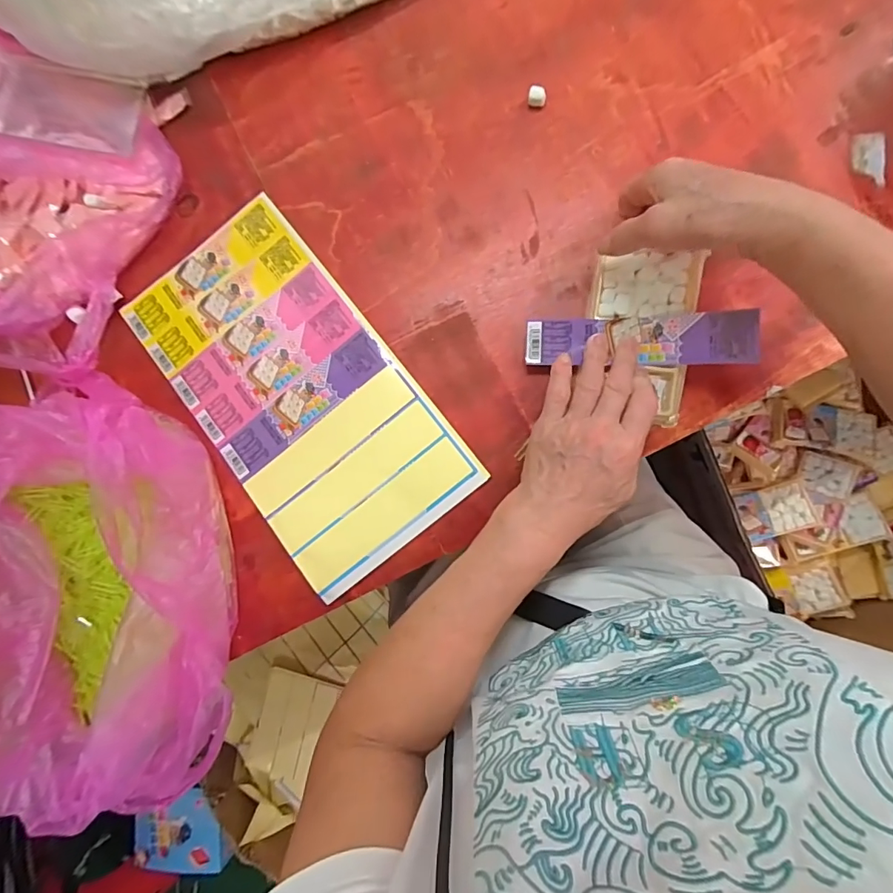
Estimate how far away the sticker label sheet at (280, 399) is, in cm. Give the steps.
Endpoints: (181, 258), (410, 542)
True size ≈ 32.4 cm
Apparent size = √((410 − 181)² + (542 − 258)²) = 365 px
Focal length ≈ 460 px
Depth = focal length × true size ÷ apparent size = 460 × 32.4 ÷ 365 = 40.8 cm
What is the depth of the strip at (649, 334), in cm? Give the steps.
Endpoints: (525, 345), (759, 336)
True size ≈ 17.9 cm
Apparent size = √((759 − 525)² + (345 − 336)²) = 234 px
Depth = focal length × true size ÷ apparent size = 460 × 17.9 ÷ 234 = 35.2 cm
